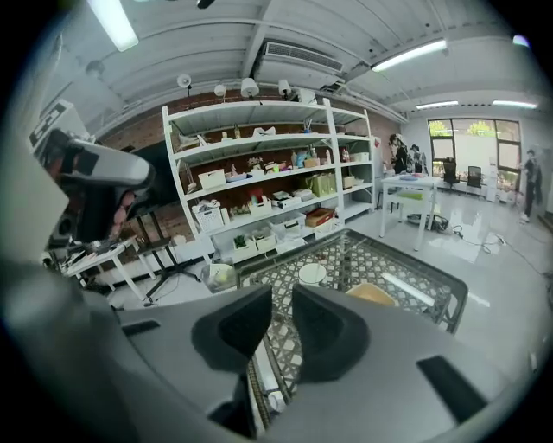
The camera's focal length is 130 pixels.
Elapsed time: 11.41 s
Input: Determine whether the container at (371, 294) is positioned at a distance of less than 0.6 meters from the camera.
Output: yes
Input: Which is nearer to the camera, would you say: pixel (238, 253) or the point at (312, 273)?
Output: the point at (312, 273)
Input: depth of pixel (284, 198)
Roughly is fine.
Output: 1.6 meters
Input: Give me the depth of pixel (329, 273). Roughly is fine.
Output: 0.4 meters
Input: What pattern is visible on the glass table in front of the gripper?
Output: A repeating lattice pattern
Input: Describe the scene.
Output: A gripper with dark fingers is held over a glass-topped table in a bright indoor room. Behind it stand tall white shelves filled with boxes, bins and assorted items against a brick wall. To the right are a white table, a glossy floor and large windows.
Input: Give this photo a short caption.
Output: Gripper over a glass table near stocked shelves
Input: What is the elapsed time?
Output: 11.41 s
